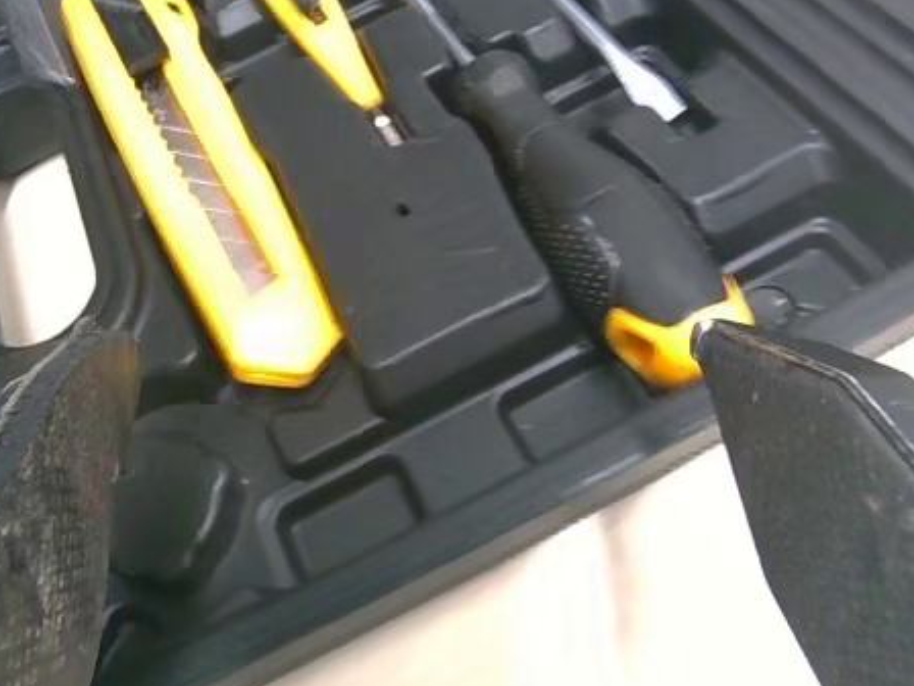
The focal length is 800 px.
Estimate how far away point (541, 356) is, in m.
0.147
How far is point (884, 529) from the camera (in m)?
0.065
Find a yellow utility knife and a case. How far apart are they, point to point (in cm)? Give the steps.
Yellow utility knife: at (215, 207), depth ≈ 17.8 cm
Case: at (837, 37), depth ≈ 15.3 cm
Offset in the image plane ≈ 12.9 cm
Depth offset = 17.8 - 15.3 = 2.5 cm
Straight-line distance = √(offset in the image plane² + depth offset²) = √(12.9² + 2.5²) = 13.1 cm
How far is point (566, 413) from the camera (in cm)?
13.9
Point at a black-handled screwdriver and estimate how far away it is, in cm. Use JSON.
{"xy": [629, 258], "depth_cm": 14.2}
